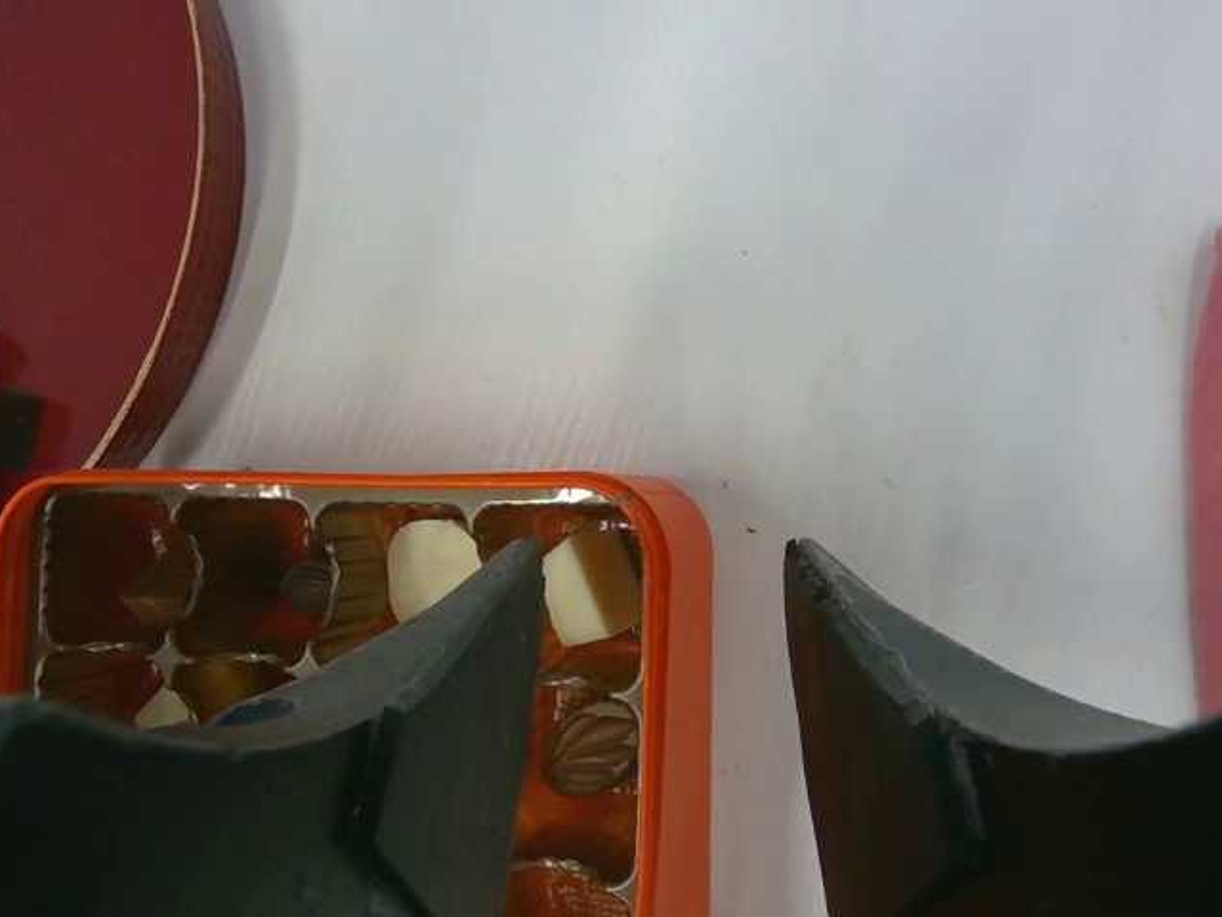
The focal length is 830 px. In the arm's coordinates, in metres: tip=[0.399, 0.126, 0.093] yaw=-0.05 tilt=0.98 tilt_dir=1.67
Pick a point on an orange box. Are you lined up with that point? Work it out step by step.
Orange box: pixel (671, 574)
Spot straight below the gripper: (729, 545)
Gap right in the picture ≈ -0.005 m
Gap up in the picture ≈ -0.005 m
Picture right, in the arm's axes = (cos(yaw), sin(yaw)) = (cos(-0.05), sin(-0.05)) = (0.999, -0.050)
Picture up, in the arm's axes = (-sin(yaw), cos(yaw)) = (0.050, 0.999)
Move = gap right · picture right + gap up · picture up = -0.005 · (0.999, -0.050) + (-0.005) · (0.050, 0.999) = (-0.005, -0.005) m
New position = tip + move = (0.399, 0.126) + (-0.005, -0.005) = (0.394, 0.121) m
Length of the move = √((-0.005)² + (-0.005)²) = 0.007 m
Lined up (within 0.02 m)? 0.007 < 0.02, so yes
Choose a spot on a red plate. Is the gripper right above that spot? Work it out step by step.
Red plate: pixel (52, 109)
Spot straight below the gripper: (729, 545)
Gap right in the picture ≈ -0.237 m
Gap up in the picture ≈ 0.151 m
Picture right, in the arm's axes = (cos(yaw), sin(yaw)) = (cos(-0.05), sin(-0.05)) = (0.999, -0.050)
Picture up, in the arm's axes = (-sin(yaw), cos(yaw)) = (0.050, 0.999)
Move = gap right · picture right + gap up · picture up = -0.237 · (0.999, -0.050) + 0.151 · (0.050, 0.999) = (-0.229, 0.163) m
New position = tip + move = (0.399, 0.126) + (-0.229, 0.163) = (0.170, 0.289) m
Length of the move = √((-0.229)² + 0.163²) = 0.281 m
Lined up (within 0.02 m)? 0.281 ≥ 0.02, so no
